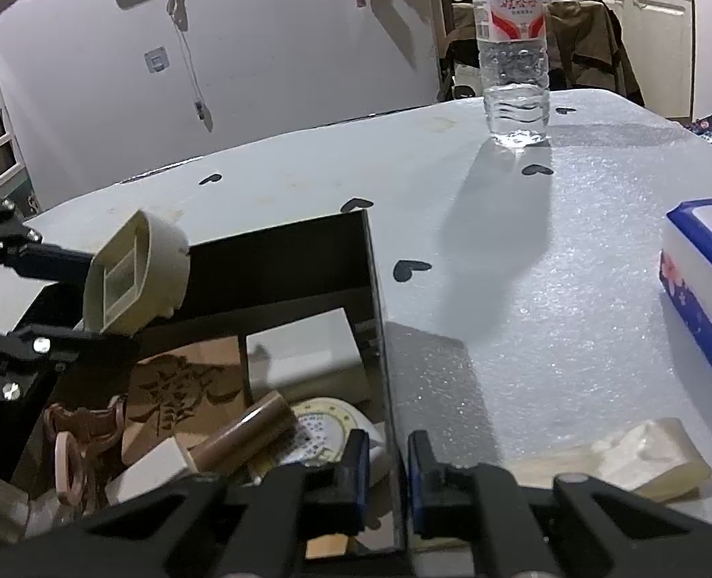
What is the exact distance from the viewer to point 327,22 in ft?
3.478

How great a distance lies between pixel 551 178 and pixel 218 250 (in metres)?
0.280

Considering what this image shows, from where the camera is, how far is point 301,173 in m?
0.502

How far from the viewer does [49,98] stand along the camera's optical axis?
3.530 ft

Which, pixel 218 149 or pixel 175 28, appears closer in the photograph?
pixel 175 28

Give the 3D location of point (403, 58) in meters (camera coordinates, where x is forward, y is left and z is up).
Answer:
(1.120, -0.106, 0.559)

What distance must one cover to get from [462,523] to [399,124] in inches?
21.54

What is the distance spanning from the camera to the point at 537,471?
0.587ft

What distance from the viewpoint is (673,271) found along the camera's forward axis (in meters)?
0.227

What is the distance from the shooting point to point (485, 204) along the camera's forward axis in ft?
1.228

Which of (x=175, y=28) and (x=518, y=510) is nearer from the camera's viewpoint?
(x=518, y=510)

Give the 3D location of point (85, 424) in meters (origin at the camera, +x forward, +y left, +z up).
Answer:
(0.203, 0.127, -0.061)

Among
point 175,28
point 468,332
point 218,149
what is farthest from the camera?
point 218,149

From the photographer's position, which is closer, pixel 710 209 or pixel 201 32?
pixel 710 209

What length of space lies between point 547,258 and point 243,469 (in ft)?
0.719

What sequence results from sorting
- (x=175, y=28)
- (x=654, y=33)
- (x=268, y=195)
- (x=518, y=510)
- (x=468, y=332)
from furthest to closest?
(x=654, y=33), (x=175, y=28), (x=268, y=195), (x=468, y=332), (x=518, y=510)

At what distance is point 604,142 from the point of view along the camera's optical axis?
1.451 feet

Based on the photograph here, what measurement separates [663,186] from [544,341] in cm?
22.1

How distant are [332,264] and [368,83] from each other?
1014 millimetres

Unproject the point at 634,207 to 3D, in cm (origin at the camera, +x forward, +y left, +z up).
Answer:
(33.0, -20.5, 6.4)

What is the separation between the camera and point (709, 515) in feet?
0.463

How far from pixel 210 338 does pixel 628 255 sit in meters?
0.256

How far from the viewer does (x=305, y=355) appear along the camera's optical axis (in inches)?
8.73
